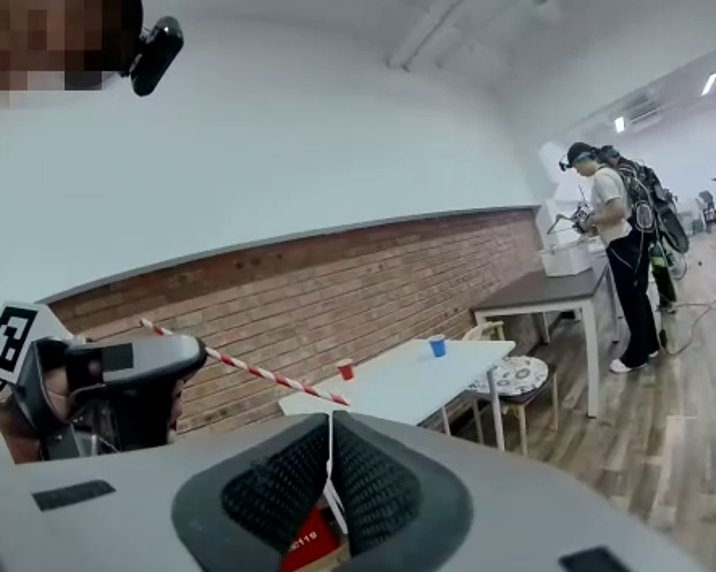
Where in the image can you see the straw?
(252, 369)

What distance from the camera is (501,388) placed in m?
1.122

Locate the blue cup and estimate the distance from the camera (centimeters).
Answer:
(438, 349), 99.5 centimeters

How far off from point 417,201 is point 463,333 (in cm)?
96.8

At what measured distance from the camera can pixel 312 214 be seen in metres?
1.097

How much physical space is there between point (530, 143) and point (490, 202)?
1.647 meters

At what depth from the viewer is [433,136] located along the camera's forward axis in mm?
1722

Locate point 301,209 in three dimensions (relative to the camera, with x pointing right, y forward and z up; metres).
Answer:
(-0.255, 1.071, 0.355)

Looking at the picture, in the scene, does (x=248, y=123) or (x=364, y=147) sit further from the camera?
(x=364, y=147)

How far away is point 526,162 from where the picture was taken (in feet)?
8.862

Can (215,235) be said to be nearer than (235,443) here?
No

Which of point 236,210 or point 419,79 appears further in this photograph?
point 419,79

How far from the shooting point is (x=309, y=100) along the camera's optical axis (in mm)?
1208

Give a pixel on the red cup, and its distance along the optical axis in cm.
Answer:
(348,370), 105.1 cm

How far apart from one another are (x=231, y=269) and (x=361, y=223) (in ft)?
2.218

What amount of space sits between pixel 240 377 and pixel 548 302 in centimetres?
170.1

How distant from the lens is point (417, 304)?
1502 millimetres

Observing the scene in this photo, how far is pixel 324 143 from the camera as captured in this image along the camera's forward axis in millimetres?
1201

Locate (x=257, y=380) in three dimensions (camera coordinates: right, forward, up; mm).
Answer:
(-439, 979, -422)

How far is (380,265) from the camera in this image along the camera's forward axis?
141.3 cm
